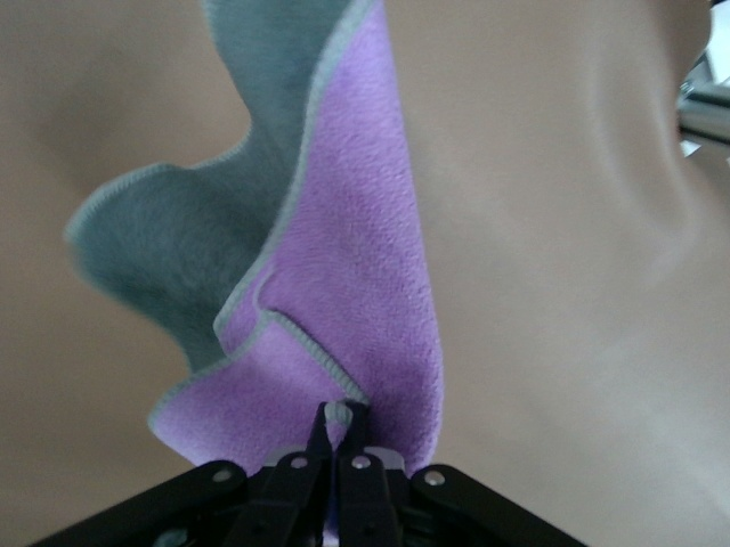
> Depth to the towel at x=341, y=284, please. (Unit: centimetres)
Looks like 23.7 centimetres.
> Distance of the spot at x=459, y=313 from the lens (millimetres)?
Looks like 475 millimetres.
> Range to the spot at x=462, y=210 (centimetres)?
About 41.2 centimetres from the camera.
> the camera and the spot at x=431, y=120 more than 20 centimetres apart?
yes
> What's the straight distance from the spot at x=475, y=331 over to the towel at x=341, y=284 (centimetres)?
Approximately 29.4 centimetres.
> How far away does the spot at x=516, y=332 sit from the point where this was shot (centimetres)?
Looks like 50.9 centimetres.
